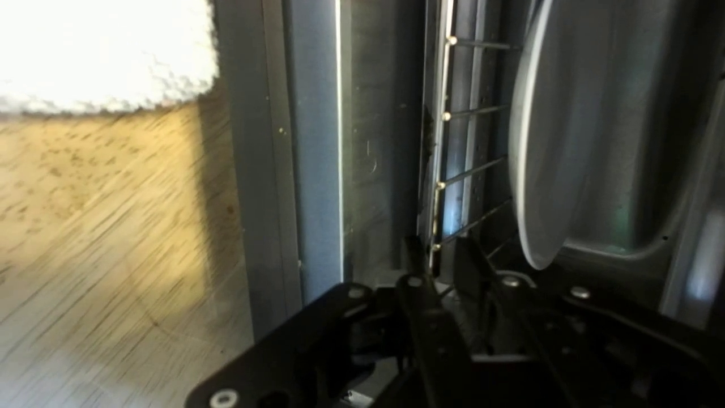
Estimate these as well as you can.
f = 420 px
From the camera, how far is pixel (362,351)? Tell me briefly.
Estimated at 12.1cm.
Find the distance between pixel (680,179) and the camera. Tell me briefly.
About 29.8cm from the camera.
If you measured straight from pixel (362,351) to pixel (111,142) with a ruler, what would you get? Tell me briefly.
About 10.5cm apart.
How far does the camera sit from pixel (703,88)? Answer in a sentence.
That's 28.3cm.
